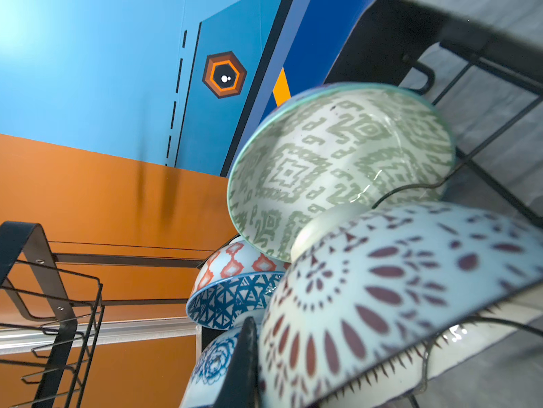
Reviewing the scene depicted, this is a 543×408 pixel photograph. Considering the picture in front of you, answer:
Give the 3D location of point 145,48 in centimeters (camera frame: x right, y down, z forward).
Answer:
(-12.1, -13.9, 21.2)

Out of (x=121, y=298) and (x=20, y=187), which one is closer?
(x=20, y=187)

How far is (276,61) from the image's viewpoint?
242mm

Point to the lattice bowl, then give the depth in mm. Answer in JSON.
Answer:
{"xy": [406, 282], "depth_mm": 49}

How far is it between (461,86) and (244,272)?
0.571 ft

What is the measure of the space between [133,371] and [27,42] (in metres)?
0.756

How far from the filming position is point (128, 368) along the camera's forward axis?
648mm

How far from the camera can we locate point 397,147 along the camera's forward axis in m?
0.124

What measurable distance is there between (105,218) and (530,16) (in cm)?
47.9

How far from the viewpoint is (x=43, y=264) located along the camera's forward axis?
19.1 centimetres

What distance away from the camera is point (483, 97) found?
12.7 centimetres

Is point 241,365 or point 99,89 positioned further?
point 99,89

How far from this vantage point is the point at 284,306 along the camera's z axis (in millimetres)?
68

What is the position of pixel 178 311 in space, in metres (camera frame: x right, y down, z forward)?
(-0.290, 0.312, 0.710)

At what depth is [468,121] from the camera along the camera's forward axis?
132 mm

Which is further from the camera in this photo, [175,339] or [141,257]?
[175,339]

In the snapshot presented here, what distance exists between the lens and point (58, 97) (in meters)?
0.226

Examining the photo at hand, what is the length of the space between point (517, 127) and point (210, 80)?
0.245 metres
